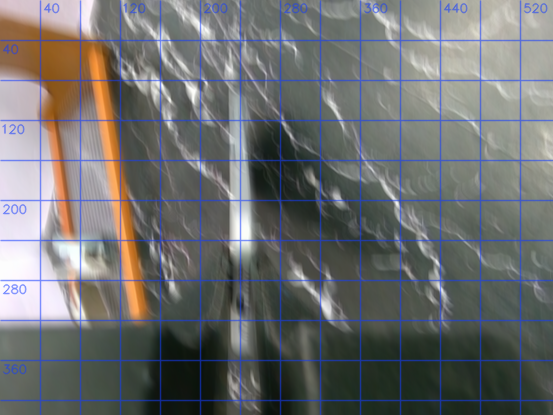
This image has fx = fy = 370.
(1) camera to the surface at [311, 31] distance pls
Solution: Roughly 8.8 in.
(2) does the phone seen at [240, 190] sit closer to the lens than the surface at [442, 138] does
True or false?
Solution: True
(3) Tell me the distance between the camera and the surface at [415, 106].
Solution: Its depth is about 7.2 in.
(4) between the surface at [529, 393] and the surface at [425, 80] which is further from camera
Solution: The surface at [425, 80], by depth.
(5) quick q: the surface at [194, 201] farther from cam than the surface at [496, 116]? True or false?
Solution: True
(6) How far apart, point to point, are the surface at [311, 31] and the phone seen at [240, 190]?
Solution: Roughly 5.4 in.
